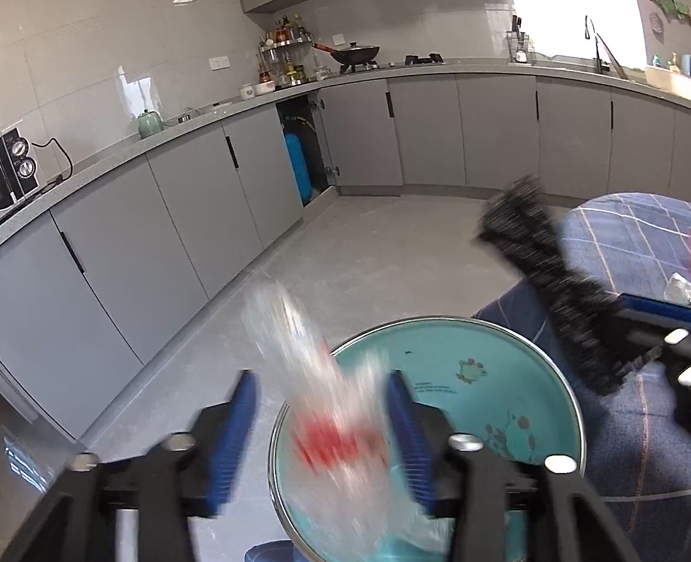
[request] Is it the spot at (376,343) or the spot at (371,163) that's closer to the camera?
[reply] the spot at (376,343)
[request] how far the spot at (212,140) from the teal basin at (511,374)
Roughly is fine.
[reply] 52 inches
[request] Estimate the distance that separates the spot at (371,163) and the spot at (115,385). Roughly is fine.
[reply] 70 inches
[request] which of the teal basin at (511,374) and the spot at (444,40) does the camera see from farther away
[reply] the spot at (444,40)
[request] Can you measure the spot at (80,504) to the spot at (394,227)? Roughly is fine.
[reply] 69 inches
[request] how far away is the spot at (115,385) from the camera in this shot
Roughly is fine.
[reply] 37 inches
